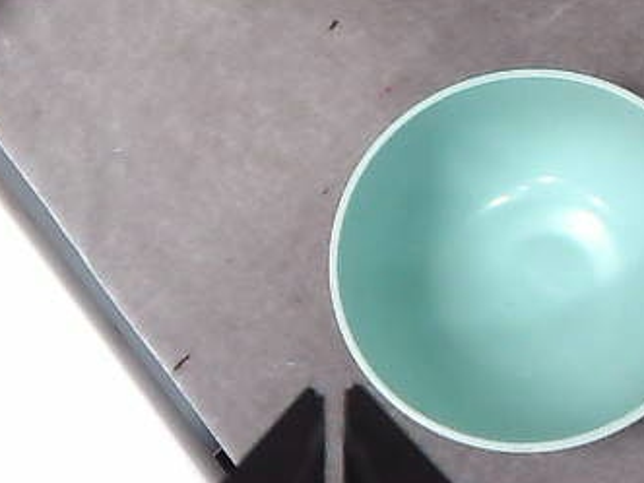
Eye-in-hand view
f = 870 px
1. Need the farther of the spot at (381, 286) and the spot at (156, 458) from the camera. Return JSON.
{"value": "spot at (156, 458)"}
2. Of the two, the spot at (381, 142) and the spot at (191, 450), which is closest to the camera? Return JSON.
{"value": "spot at (381, 142)"}
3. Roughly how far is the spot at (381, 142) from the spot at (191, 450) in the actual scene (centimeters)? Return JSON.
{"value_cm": 14.6}
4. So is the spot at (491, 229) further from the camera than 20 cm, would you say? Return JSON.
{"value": true}
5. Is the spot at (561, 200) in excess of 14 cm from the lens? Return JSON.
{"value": true}
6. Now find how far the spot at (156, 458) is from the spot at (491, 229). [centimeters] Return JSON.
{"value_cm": 16.0}
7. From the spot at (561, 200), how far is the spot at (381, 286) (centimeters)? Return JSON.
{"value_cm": 7.4}
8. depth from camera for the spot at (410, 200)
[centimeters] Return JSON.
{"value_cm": 31.1}
